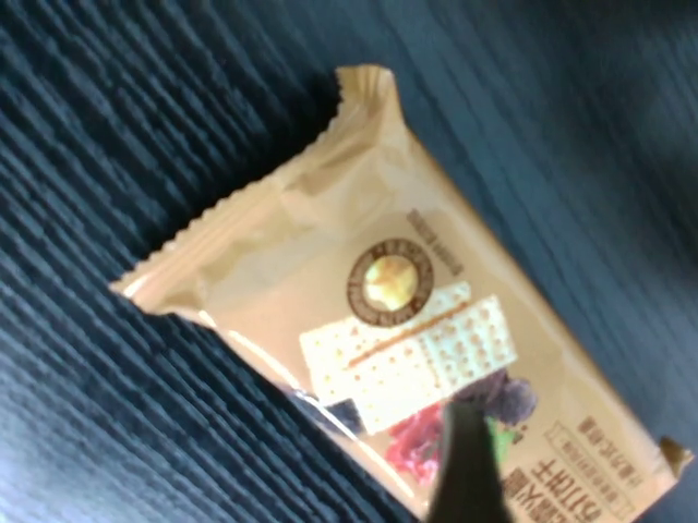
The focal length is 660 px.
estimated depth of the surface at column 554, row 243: 16.6 cm.
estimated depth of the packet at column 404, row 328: 13.6 cm.
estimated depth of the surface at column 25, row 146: 12.3 cm.
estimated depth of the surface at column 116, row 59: 12.5 cm.
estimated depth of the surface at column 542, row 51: 15.4 cm.
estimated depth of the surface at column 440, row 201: 13.3 cm.
